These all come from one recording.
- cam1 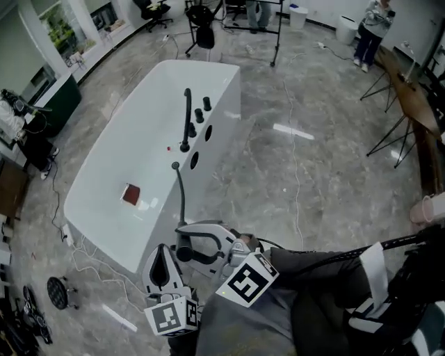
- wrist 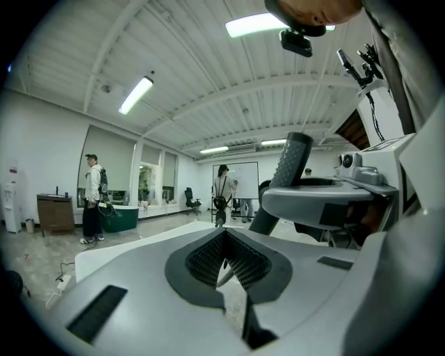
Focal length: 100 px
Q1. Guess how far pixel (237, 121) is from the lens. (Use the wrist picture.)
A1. About 8.8ft.

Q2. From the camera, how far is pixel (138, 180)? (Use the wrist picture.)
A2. About 9.0ft from the camera.

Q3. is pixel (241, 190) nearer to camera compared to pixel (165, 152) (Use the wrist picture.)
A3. yes

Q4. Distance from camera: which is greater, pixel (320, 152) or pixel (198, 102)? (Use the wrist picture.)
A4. The more distant is pixel (320, 152).

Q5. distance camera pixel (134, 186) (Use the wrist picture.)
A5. 8.7ft or so.

